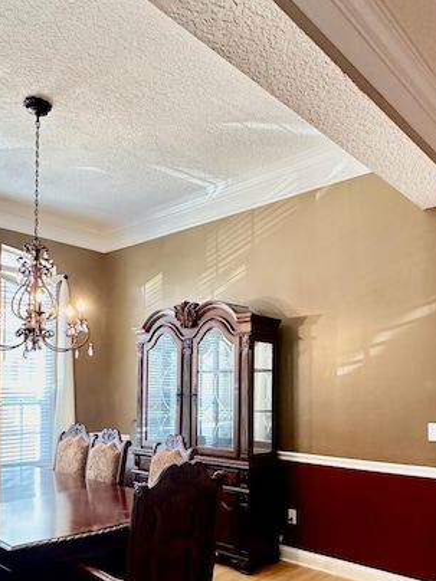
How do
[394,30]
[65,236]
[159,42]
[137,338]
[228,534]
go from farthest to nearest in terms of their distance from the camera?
[65,236] → [137,338] → [228,534] → [159,42] → [394,30]

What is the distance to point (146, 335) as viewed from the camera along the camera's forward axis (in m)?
4.58

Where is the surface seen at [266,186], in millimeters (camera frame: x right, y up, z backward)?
(429, 815, -4329)

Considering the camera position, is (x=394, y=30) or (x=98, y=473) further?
(x=98, y=473)

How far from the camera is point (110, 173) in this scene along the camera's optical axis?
4.46 m

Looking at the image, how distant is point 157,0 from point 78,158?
2.54 meters

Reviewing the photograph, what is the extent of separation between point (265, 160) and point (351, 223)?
88cm

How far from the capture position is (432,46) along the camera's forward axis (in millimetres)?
2388

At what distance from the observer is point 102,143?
12.9 ft

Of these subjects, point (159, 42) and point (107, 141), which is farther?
point (107, 141)

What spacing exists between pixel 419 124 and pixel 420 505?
2.28 m

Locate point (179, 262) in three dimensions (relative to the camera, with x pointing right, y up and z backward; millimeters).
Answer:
(-362, 219, -5052)

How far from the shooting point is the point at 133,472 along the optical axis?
163 inches

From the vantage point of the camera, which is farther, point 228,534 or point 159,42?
point 228,534

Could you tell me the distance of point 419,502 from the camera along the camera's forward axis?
298cm

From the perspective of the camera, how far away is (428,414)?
3093mm

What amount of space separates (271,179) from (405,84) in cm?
187

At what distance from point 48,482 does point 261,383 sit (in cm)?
171

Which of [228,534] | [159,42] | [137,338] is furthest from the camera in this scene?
[137,338]

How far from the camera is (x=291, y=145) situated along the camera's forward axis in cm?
386

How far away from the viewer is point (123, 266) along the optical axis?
5.72 meters

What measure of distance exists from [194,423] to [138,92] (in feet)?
7.88

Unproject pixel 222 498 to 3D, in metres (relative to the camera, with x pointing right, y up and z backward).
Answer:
(0.04, -1.61, -3.57)
